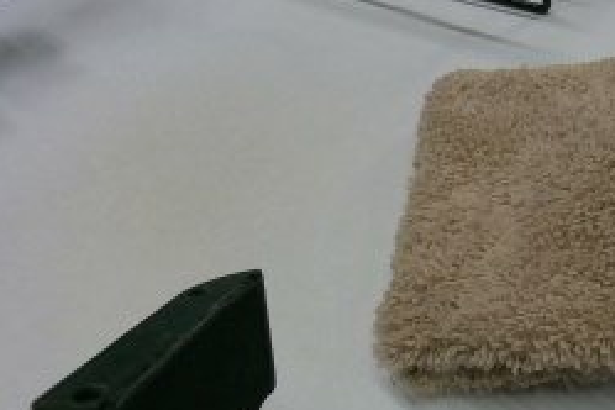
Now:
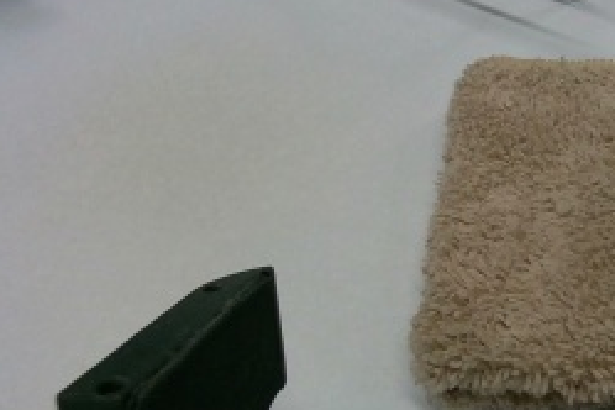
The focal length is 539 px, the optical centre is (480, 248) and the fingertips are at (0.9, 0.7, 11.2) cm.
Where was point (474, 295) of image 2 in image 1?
[432, 282]
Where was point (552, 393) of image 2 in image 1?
[501, 367]
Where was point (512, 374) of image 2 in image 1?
[460, 349]
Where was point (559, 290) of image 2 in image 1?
[506, 271]
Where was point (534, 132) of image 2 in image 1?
[494, 134]
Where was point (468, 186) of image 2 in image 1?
[433, 187]
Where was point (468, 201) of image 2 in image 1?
[433, 201]
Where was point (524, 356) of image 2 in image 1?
[471, 332]
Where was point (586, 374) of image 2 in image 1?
[528, 345]
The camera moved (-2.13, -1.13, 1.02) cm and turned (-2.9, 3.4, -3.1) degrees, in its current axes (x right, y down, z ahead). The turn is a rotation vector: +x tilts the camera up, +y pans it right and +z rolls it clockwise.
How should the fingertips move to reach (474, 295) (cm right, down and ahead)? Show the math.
In image 1: (432, 282)
Lens distortion: small
With the camera's turn undone = (432, 282) rotated by (2.9, -3.4, 3.1) degrees = (399, 251)
Parallax in x = 399 - 474 = -75 px
Pixels from centre = 399 - 480 = -81 px
Depth = (focal length · move right - pixels from centre · move ahead) / parallax = (539 · (-2.13) - (-81) · 1.02) / (-75) = (-1148.07 - (-82.62)) / (-75) = -1065.45 / (-75) = 14.2 cm
Right of the camera = (x - centre x) · depth / focal length = (474 - 480) · 14.2 / 539 = -0.2 cm
Down from the camera = (y - centre y) · depth / focal length = (295 - 248) · 14.2 / 539 = 1.2 cm
Offset = (right, down, depth) - fingertips = (-0.2, 1.2, 14.2) - (0.9, 0.7, 11.2) = (-1.1, 0.5, 3.0) cm
Between the fingers? no
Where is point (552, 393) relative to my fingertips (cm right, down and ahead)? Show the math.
In image 1: (501, 367)
Lens distortion: small
With the camera's turn undone = (501, 367) rotated by (2.9, -3.4, 3.1) degrees = (463, 339)
Parallax in x = 463 - 552 = -89 px
Pixels from centre = 463 - 480 = -17 px
Depth = (focal length · move right - pixels from centre · move ahead) / parallax = (539 · (-2.13) - (-17) · 1.02) / (-89) = (-1148.07 - (-17.34)) / (-89) = -1130.73 / (-89) = 12.7 cm
Right of the camera = (x - centre x) · depth / focal length = (552 - 480) · 12.7 / 539 = 1.7 cm
Down from the camera = (y - centre y) · depth / focal length = (393 - 248) · 12.7 / 539 = 3.4 cm
Offset = (right, down, depth) - fingertips = (1.7, 3.4, 12.7) - (0.9, 0.7, 11.2) = (0.8, 2.7, 1.5) cm
Between the fingers? no
